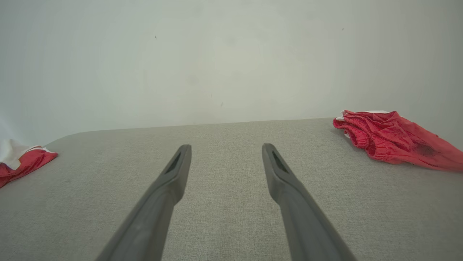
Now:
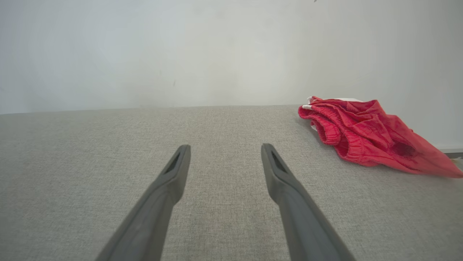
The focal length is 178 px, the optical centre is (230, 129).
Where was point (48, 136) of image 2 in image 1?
[144, 145]
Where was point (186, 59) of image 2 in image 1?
[232, 84]
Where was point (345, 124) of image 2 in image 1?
[372, 131]
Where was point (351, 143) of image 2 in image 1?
[377, 145]
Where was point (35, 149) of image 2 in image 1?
[138, 153]
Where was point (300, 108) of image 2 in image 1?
[334, 120]
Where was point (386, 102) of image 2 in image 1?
[423, 112]
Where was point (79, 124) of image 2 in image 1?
[162, 136]
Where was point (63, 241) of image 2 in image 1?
[179, 205]
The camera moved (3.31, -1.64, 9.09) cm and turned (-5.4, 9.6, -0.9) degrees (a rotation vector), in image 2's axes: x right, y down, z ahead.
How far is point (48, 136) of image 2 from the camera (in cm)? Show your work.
Match in image 1: (144, 145)
Lens distortion: too large to triangulate
Estimated depth ~ 27.5 cm
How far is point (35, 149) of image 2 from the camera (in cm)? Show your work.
Match in image 1: (138, 153)
Lens distortion: too large to triangulate
Estimated depth ~ 24.6 cm
